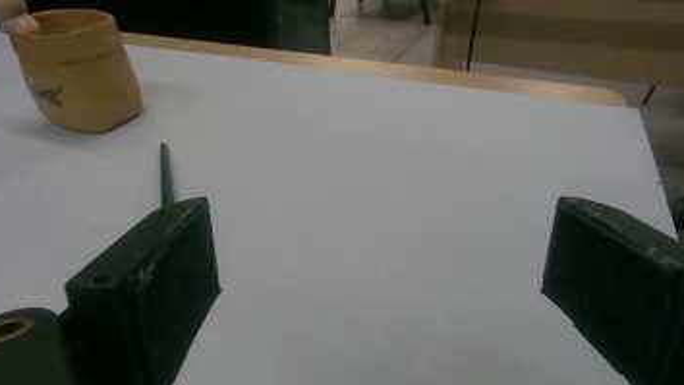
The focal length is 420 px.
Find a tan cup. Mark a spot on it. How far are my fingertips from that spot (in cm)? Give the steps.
Where the fingertips would meet: pixel (384, 256), depth ≈ 11.2 cm
Tan cup: pixel (76, 70), depth ≈ 31.1 cm
Forward = object depth - fingertip depth = 31.1 - 11.2 = 19.9 cm
Right of the fingertips ≈ -21.4 cm
Down from the fingertips ≈ -12.7 cm
Straight-line distance = √(forward² + right² + down²) = √(19.9² + (-21.4)² + (-12.7)²) = 31.9 cm
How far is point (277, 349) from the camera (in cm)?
18.4
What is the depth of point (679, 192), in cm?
143.5
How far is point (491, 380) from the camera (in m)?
0.169
